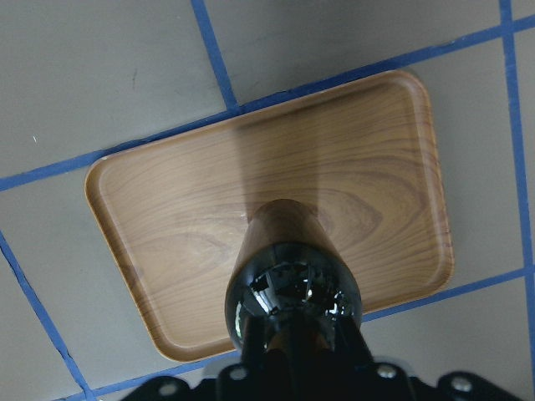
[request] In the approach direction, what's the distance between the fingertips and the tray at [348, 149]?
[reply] roughly 0.201 metres
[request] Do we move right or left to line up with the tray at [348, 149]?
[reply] right
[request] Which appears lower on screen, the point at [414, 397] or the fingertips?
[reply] the point at [414, 397]
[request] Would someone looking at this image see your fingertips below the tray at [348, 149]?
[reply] yes
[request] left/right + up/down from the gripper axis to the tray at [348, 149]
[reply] right: 0.057 metres, then up: 0.082 metres
